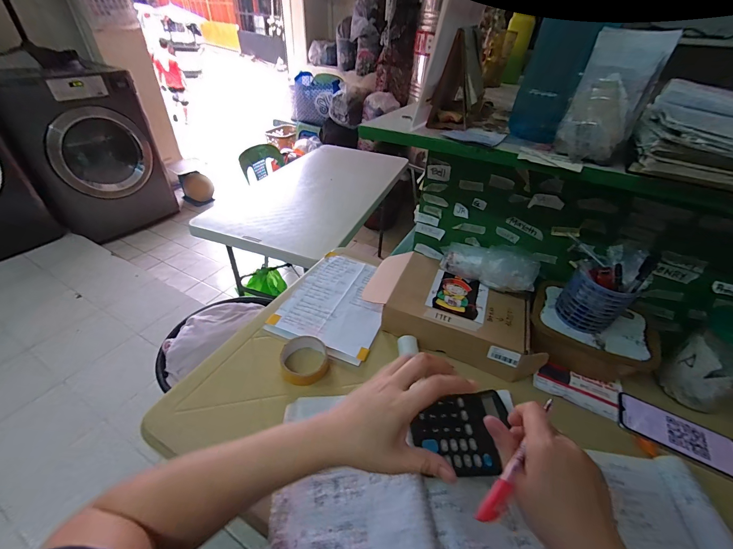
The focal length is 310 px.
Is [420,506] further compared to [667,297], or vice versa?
[667,297]

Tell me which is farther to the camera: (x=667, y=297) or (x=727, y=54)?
(x=727, y=54)

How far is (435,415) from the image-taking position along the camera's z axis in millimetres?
483

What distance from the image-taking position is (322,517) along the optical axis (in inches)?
15.13

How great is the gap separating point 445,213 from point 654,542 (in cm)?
59.0

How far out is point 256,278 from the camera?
1422mm

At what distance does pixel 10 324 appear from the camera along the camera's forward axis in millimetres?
1416

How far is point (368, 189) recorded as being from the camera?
1.539 metres

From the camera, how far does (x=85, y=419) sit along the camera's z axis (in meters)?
1.158

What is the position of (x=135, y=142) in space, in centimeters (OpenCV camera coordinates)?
(-160.6, -91.9, 215.1)

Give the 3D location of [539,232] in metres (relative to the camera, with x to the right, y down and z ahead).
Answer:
(0.339, -0.083, 0.605)

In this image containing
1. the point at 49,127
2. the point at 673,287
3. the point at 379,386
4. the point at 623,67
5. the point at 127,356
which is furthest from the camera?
the point at 49,127

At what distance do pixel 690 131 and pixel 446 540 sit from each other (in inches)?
21.60

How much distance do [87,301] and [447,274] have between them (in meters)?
1.829

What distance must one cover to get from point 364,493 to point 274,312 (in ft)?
1.245

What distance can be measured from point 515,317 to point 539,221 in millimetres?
189

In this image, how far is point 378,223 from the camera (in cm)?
222.5

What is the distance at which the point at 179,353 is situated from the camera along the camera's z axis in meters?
0.947

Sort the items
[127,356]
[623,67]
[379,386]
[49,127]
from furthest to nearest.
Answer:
[49,127] → [127,356] → [623,67] → [379,386]

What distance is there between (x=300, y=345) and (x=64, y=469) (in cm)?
113.5

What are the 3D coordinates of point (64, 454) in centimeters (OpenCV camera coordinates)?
(-103.9, 61.9, 106.4)

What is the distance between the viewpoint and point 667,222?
503mm
